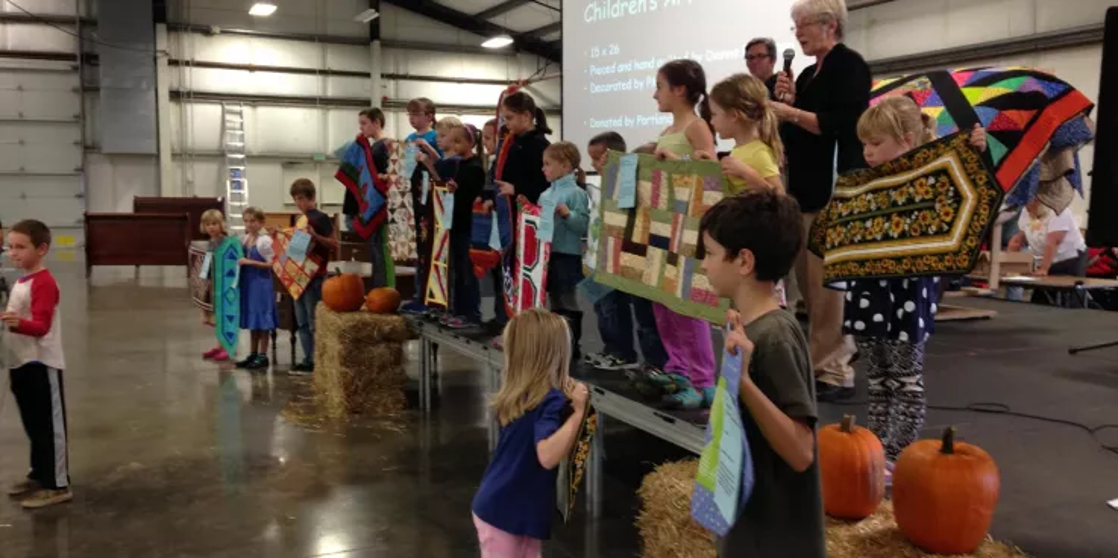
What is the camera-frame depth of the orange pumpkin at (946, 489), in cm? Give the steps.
Edges: (950, 425), (950, 554)
Actual size across the view ≈ 33.0 cm
Apparent size = 554 - 425 = 129 px
Focal length ≈ 900 px
Depth = focal length × actual size / apparent size = 900 × 33.0 / 129 = 230.2 cm
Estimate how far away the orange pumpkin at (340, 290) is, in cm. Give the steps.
Edges: (320, 293), (366, 293)
Actual size across the view ≈ 31.0 cm
Apparent size = 366 - 320 = 46 px
Depth = focal length × actual size / apparent size = 900 × 31.0 / 46 = 606.5 cm
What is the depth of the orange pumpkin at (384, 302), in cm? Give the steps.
Edges: (364, 300), (400, 300)
Actual size across the view ≈ 25.1 cm
Apparent size = 400 - 364 = 36 px
Depth = focal length × actual size / apparent size = 900 × 25.1 / 36 = 627.5 cm
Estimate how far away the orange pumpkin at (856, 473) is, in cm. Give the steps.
Edges: (848, 414), (856, 520)
Actual size across the view ≈ 29.2 cm
Apparent size = √((856 - 848)² + (520 - 414)²) = 106 px
Depth = focal length × actual size / apparent size = 900 × 29.2 / 106 = 247.9 cm
